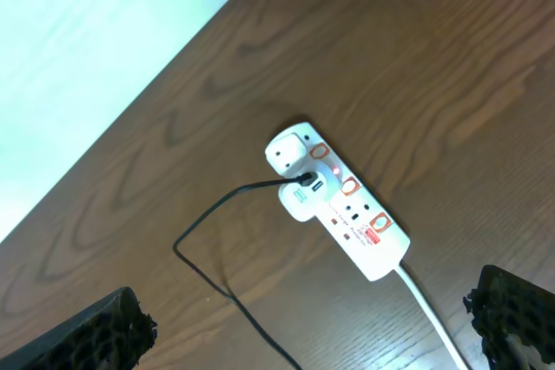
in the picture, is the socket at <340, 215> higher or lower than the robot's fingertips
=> In the picture, the socket at <340, 215> appears higher than the robot's fingertips.
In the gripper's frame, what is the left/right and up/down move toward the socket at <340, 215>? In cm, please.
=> It's 5.0 centimetres right and 12.4 centimetres down.
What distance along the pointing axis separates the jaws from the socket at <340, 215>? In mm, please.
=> It's 267 millimetres.
